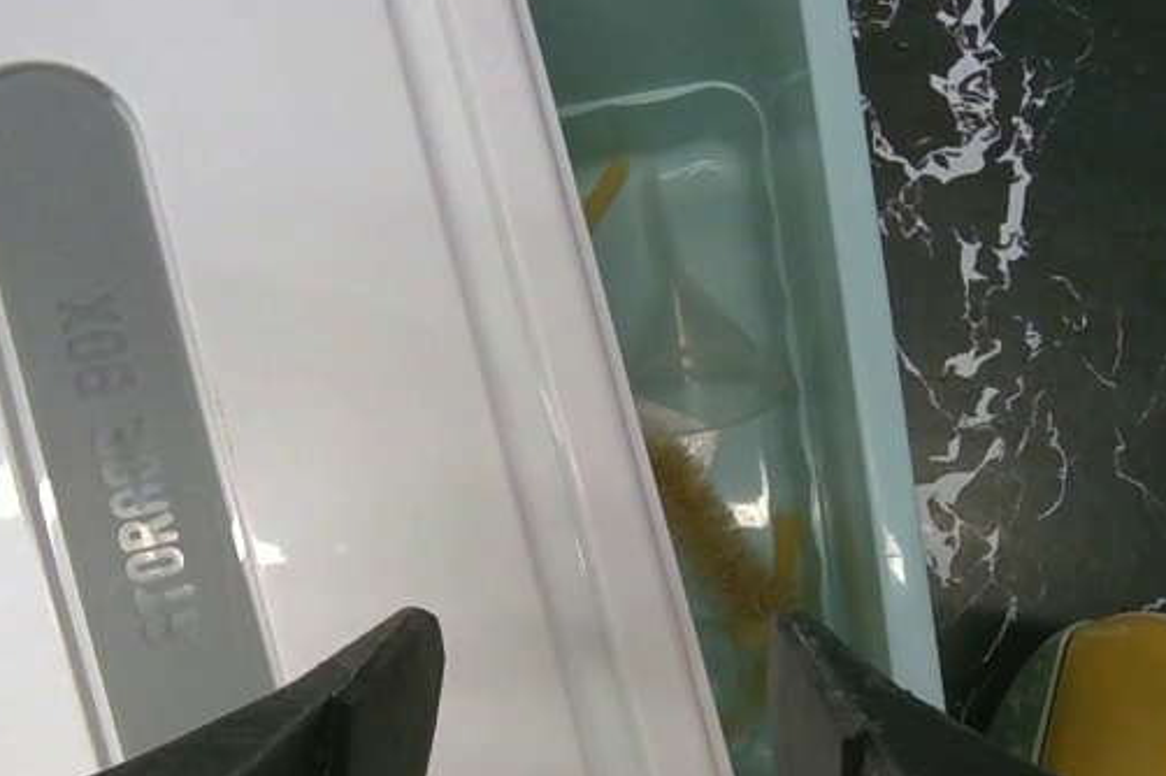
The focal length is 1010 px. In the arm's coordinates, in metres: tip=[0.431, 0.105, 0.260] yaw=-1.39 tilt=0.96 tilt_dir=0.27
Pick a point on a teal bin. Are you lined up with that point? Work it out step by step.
Teal bin: at (693, 31)
Where the gripper would land if it went straight down: (651, 619)
Offset right in the picture ≈ 0.004 m
Offset up in the picture ≈ 0.184 m
Picture right, in the arm's axes = (cos(yaw), sin(yaw)) = (cos(-1.39), sin(-1.39)) = (0.180, -0.984)
Picture up, in the arm's axes = (-sin(yaw), cos(yaw)) = (0.984, 0.180)
Move = offset right × picture right + offset up × picture up = 0.004 × (0.180, -0.984) + 0.184 × (0.984, 0.180) = (0.182, 0.029) m
Target = tip + move = (0.431, 0.105) + (0.182, 0.029) = (0.613, 0.134) m
Distance to move = √(0.182² + 0.029²) = 0.184 m
Lined up (within 0.02 m)? 0.184 ≥ 0.02, so no
